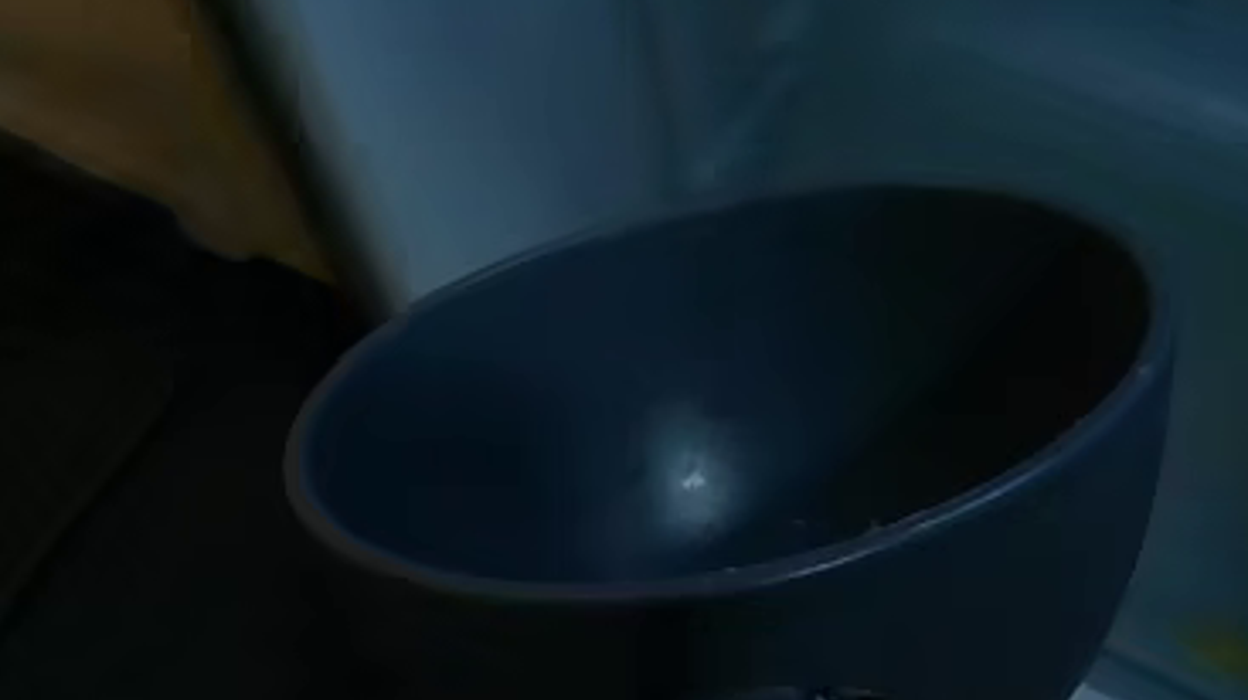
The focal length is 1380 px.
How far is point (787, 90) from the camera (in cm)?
48.3
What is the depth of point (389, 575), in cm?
11.4
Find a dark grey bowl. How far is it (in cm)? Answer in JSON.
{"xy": [804, 440], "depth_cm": 18.3}
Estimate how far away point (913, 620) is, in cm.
10.8
